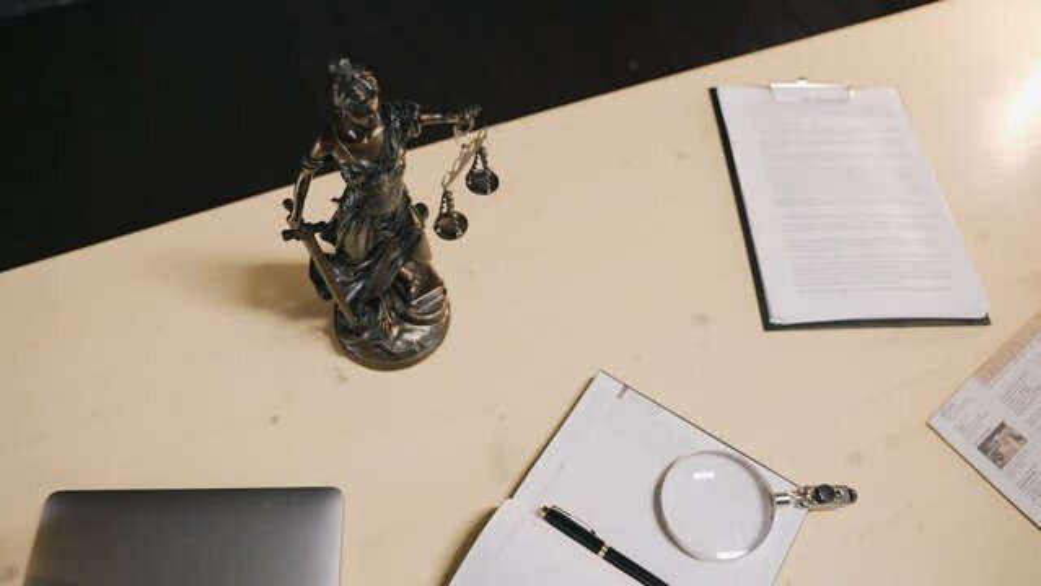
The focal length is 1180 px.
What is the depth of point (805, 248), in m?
1.24
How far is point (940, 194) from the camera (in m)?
1.29
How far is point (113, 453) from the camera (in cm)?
111.3
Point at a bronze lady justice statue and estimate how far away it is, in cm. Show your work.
Pixel: (373, 228)
Endpoints: (357, 65), (390, 368)
Apparent size = sqrt((390 - 357)^2 + (368 - 65)^2) = 305 px
Real size ≈ 27.2 cm
Depth = focal length * real size / apparent size = 1180 * 27.2 / 305 = 105.2 cm
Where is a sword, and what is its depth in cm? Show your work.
Pixel: (316, 259)
Endpoints: (282, 201), (355, 324)
Apparent size = sqrt((355 - 282)^2 + (324 - 201)^2) = 143 px
Real size ≈ 12.3 cm
Depth = focal length * real size / apparent size = 1180 * 12.3 / 143 = 101.5 cm
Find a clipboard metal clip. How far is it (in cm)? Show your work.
Pixel: (810, 91)
Endpoints: (771, 90), (852, 93)
Apparent size = sqrt((852 - 771)^2 + (93 - 90)^2) = 81 px
Real size ≈ 9.3 cm
Depth = focal length * real size / apparent size = 1180 * 9.3 / 81 = 135.5 cm
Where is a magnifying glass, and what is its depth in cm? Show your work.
Pixel: (730, 505)
Endpoints: (658, 507), (856, 500)
Apparent size = sqrt((856 - 658)^2 + (507 - 500)^2) = 198 px
Real size ≈ 18.2 cm
Depth = focal length * real size / apparent size = 1180 * 18.2 / 198 = 108.5 cm
